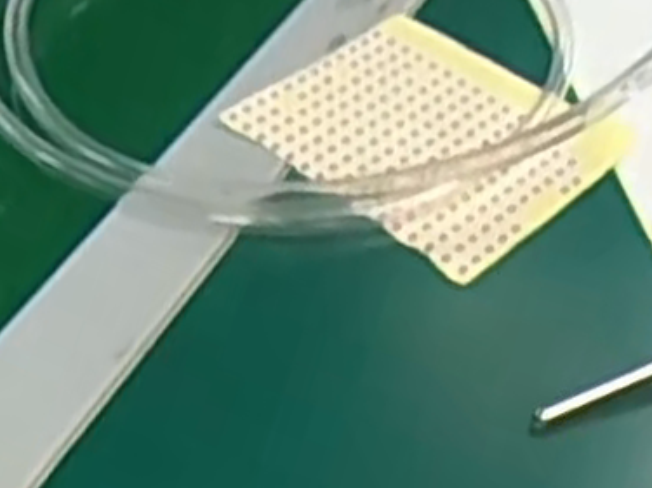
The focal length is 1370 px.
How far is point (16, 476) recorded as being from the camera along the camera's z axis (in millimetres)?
375

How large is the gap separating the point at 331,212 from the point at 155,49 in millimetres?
243

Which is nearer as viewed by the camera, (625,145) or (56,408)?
(56,408)

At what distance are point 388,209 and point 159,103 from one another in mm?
255

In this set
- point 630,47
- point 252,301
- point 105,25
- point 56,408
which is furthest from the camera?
point 105,25

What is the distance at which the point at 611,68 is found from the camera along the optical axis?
23.35 inches

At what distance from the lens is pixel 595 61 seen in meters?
0.593

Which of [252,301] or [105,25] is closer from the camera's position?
[252,301]

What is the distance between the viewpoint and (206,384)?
0.420 m

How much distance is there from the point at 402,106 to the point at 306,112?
3.6cm

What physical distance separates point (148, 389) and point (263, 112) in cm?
12.9

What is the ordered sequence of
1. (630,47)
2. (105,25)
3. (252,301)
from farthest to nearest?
(105,25) > (630,47) > (252,301)

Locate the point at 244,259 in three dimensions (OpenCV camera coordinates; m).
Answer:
(-0.026, 0.005, 0.442)

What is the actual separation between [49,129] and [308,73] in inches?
3.86

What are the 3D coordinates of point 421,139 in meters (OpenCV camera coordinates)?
(0.034, -0.037, 0.489)

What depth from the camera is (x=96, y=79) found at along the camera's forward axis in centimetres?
67.2

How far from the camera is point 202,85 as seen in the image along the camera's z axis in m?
0.680

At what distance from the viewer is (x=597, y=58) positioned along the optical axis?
0.593 metres

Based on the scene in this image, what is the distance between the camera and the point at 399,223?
455mm

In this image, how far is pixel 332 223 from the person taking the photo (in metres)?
0.450

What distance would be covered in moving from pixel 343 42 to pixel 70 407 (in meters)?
0.202

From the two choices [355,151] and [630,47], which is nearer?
[355,151]

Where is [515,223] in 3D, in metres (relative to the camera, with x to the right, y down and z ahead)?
(0.063, -0.007, 0.459)
